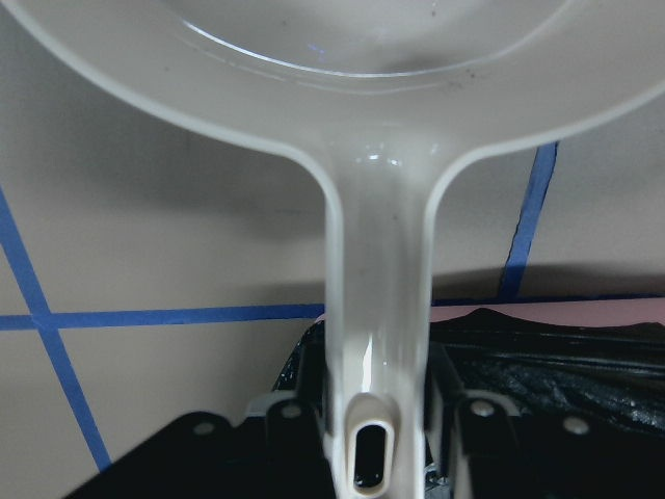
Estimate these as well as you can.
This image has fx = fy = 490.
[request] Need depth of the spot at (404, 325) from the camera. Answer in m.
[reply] 0.150 metres.
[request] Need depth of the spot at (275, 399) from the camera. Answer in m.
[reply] 0.111 metres.
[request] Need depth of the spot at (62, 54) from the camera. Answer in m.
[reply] 0.113 metres.
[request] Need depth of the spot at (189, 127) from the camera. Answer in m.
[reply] 0.121 metres.
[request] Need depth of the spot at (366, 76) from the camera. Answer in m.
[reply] 0.180 metres.
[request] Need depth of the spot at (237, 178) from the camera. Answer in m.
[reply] 0.211 metres.
